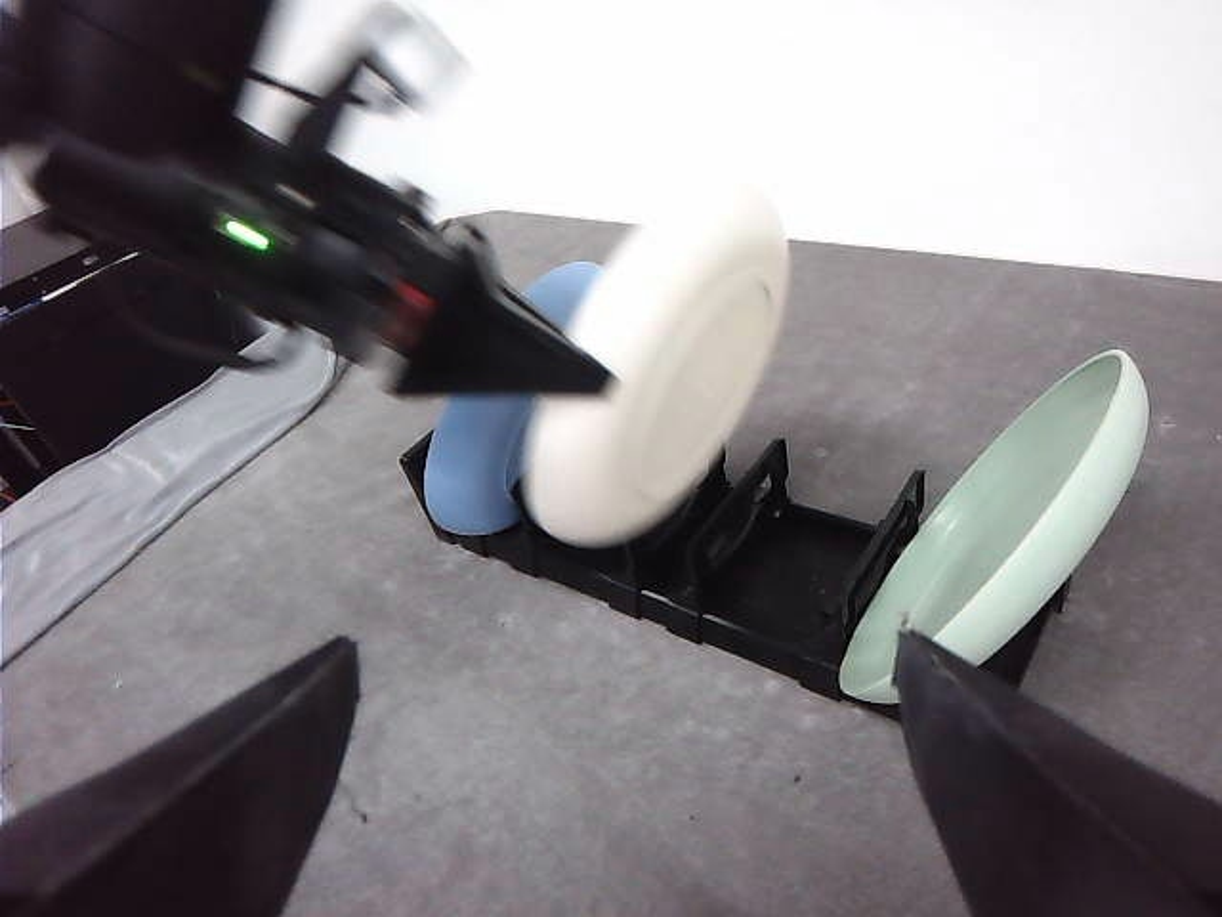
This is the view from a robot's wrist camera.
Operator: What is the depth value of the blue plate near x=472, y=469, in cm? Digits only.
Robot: 51
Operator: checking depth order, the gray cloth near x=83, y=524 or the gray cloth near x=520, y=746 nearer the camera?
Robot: gray cloth near x=520, y=746
